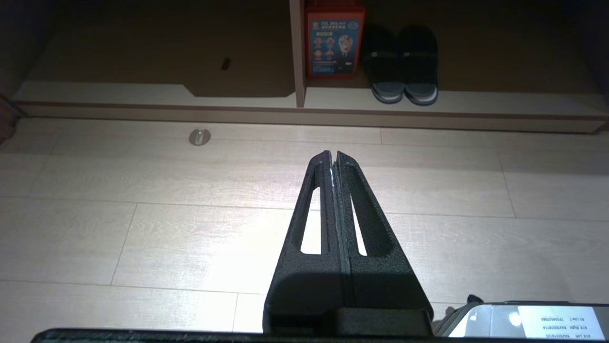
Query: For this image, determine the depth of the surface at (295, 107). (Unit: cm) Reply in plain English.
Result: Somewhere near 80.4 cm.
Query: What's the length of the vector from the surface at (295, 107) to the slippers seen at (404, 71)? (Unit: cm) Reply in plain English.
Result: Close to 30.5 cm.
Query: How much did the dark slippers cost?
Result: The photo doesn't show what they cost, so I can't tell.
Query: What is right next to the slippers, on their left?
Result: A red box or case
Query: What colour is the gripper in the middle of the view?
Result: Black
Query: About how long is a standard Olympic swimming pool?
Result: An Olympic swimming pool is 50 metres long.
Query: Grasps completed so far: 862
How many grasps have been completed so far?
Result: 862 grasps
